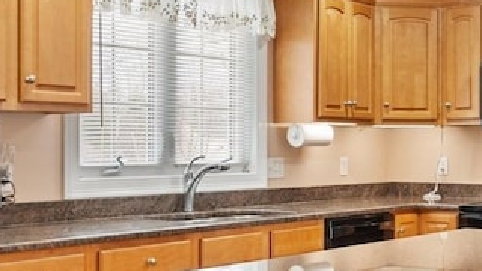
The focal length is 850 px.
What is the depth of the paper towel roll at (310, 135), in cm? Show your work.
Edges: (285, 136), (334, 133)
Real size: about 29.4 cm
Size in pixels = sqrt((334 - 285)^2 + (136 - 133)^2) = 49 px
Distance from the camera = focal length * real size / size in pixels = 850 * 29.4 / 49 = 510.0 cm
